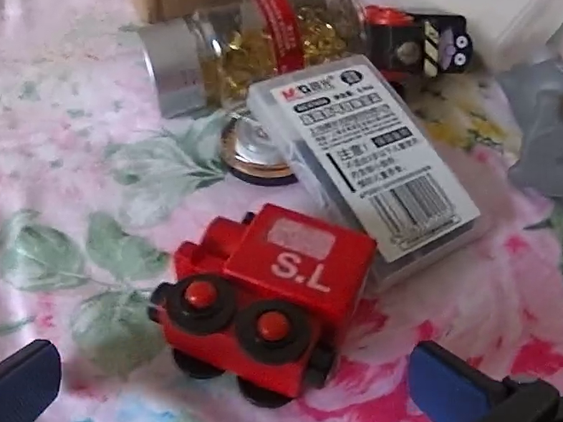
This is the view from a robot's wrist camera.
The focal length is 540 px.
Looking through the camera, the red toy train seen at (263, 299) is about 13.7 cm away.
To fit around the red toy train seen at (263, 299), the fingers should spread 5.0 cm.
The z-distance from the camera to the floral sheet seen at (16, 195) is 20.1 cm.
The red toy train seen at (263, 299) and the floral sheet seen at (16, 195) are 11.8 cm apart.
